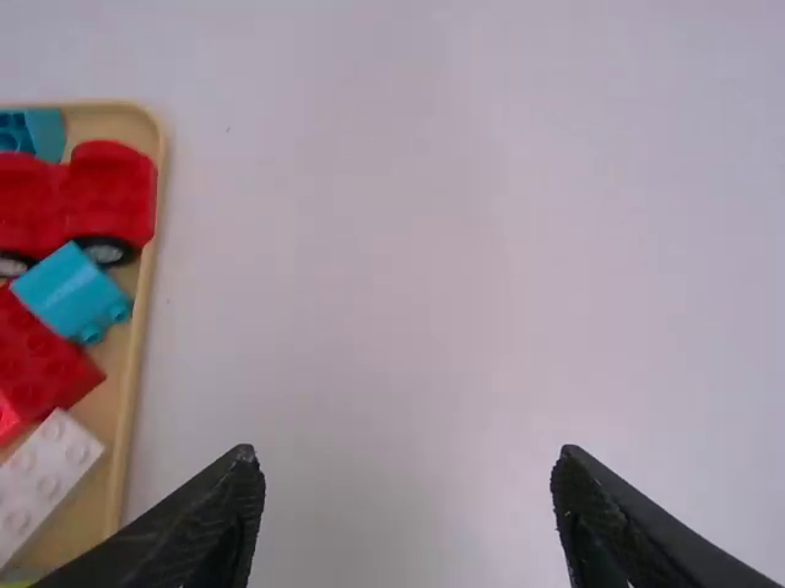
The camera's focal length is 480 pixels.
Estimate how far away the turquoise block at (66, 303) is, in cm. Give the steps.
Real size ≈ 3.3 cm
Endpoints: (47, 324), (101, 269)
Size in pixels = √((101 − 47)² + (324 − 269)²) = 77 px
Depth = focal length × real size / size in pixels = 480 × 3.3 / 77 = 20.6 cm
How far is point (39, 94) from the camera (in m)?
0.292
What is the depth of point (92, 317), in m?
0.224
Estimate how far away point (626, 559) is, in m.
0.066
